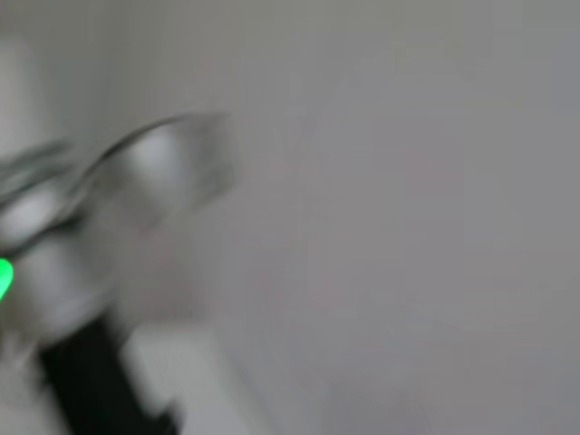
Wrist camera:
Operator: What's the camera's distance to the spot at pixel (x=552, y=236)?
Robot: 42.1 centimetres
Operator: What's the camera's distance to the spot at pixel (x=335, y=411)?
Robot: 58.4 centimetres
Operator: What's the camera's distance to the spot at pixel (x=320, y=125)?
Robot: 60.2 centimetres
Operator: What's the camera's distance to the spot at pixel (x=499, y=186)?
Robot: 43.9 centimetres
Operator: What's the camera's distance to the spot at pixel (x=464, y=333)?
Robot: 46.8 centimetres
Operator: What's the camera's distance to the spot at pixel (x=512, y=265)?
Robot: 43.6 centimetres
